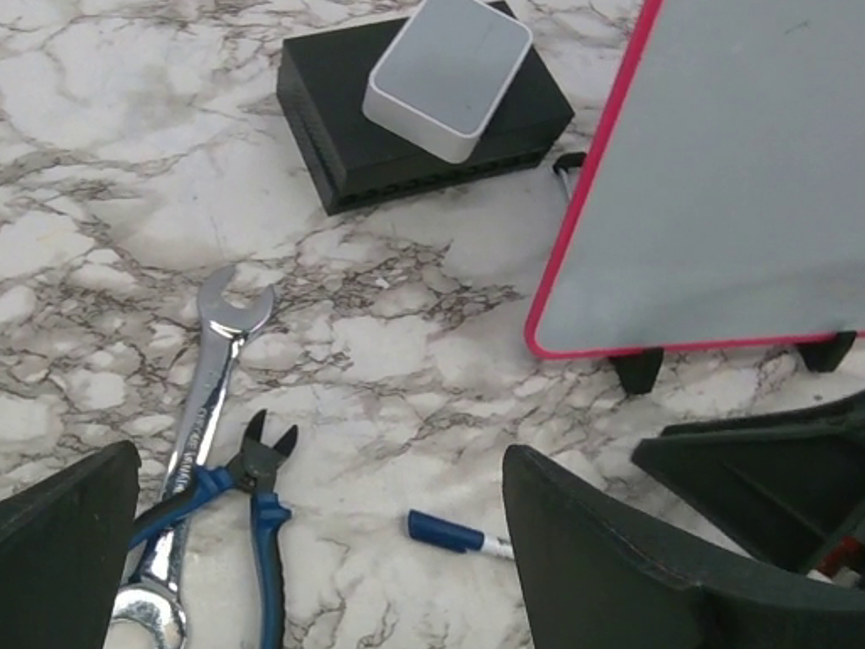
How far would the fingers have to move in a straight line to touch the black box at pixel 344,115? Answer in millimetres. Roughly is fine.

287 millimetres.

How far would the fingers have to move in a straight line to touch the marker at pixel 454,535? Answer in millimetres. Roughly is fine.

217 millimetres.

How far would the fingers have to move in a straight line to touch the steel wrench at pixel 201,402? Answer in millimetres. Roughly is fine.

218 millimetres.

